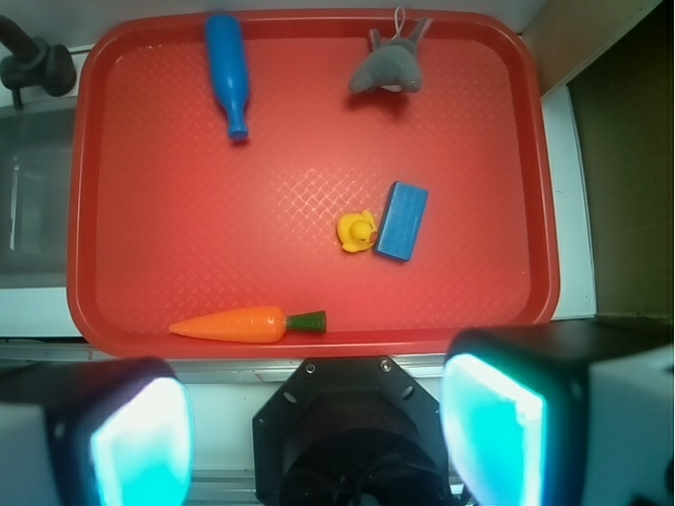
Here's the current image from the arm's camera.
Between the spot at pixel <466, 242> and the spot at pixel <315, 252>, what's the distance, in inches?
5
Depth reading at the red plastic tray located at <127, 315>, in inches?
12
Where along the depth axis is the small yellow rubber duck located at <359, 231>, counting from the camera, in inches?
11
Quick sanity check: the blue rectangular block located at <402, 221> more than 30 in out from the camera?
No.
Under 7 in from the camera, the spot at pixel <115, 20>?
No.
